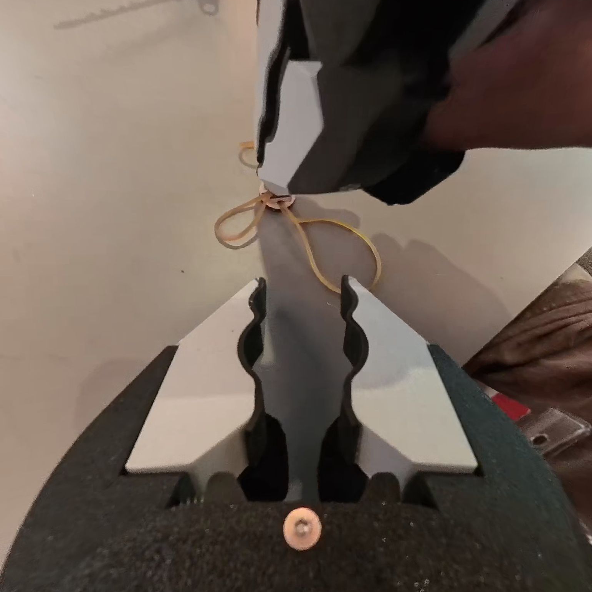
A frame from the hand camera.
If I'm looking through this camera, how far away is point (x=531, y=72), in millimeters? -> Point (x=531, y=72) sits about 67 millimeters away.
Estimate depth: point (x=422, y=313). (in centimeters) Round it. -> 17 centimeters, roughly.
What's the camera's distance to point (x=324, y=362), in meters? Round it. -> Roughly 0.16 meters from the viewpoint.
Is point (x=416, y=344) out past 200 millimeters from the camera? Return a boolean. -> False
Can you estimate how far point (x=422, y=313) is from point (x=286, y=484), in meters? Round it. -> My estimate is 0.11 meters.
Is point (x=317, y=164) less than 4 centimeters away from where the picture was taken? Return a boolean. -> False
